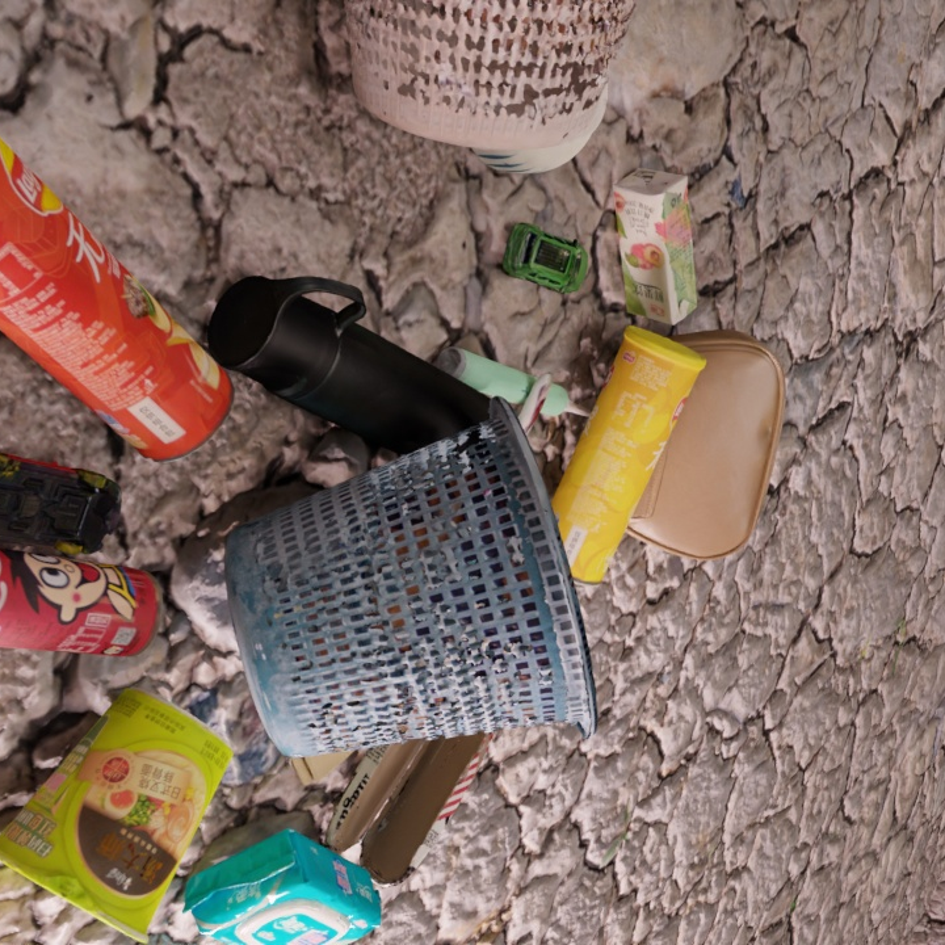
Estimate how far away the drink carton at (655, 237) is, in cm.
101.1
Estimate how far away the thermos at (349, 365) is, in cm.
79.8
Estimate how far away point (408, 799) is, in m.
0.913
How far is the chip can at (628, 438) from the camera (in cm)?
100.6
